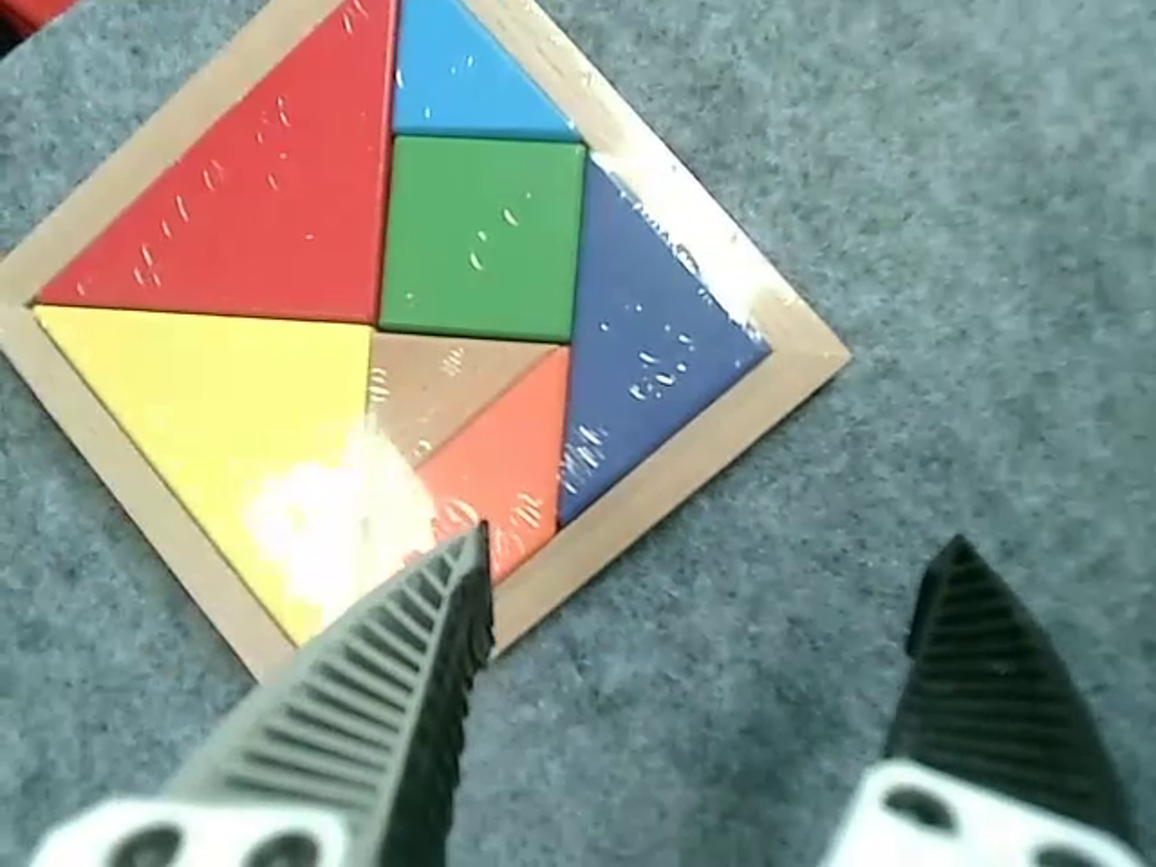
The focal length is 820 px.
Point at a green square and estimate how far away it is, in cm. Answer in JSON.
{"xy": [483, 230], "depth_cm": 19.2}
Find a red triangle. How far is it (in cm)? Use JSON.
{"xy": [262, 221], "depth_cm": 19.8}
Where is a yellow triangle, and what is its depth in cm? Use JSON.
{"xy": [242, 410], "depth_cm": 19.7}
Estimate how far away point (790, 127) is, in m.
0.188
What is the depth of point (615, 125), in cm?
18.5
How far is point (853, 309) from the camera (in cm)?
18.6
